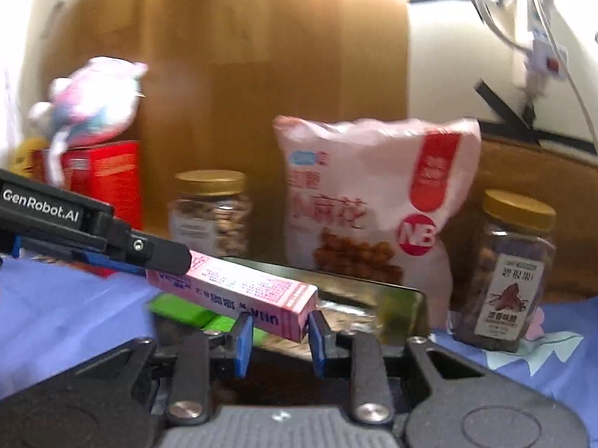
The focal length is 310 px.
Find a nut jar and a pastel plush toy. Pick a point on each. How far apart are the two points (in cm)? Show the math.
Nut jar: at (210, 211), depth ≈ 37.4 cm
Pastel plush toy: at (92, 106), depth ≈ 34.5 cm
Difference in the image plane ≈ 22.8 cm
Depth difference = 37.4 − 34.5 = 2.9 cm
Distance = √(difference in the image plane² + depth difference²) = √(22.8² + 2.9²) = 23.0 cm
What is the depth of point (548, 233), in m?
0.240
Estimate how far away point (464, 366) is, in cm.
6.8
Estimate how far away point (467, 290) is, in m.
0.305
